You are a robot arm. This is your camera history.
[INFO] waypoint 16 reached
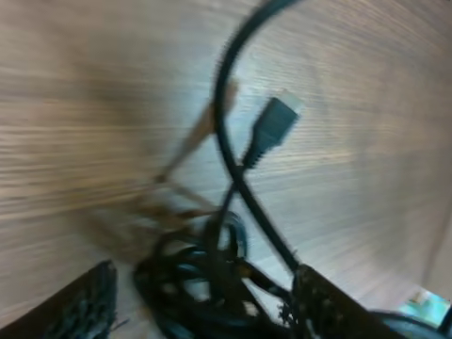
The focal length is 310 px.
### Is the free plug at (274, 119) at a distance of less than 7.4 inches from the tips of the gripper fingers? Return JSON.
{"result": true}

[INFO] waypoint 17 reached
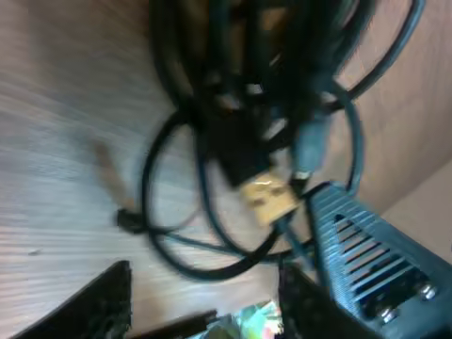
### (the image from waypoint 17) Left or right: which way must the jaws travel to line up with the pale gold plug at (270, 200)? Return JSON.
{"result": "right"}

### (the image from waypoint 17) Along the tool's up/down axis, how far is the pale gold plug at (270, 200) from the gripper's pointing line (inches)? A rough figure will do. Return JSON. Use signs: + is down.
{"down_in": -1}

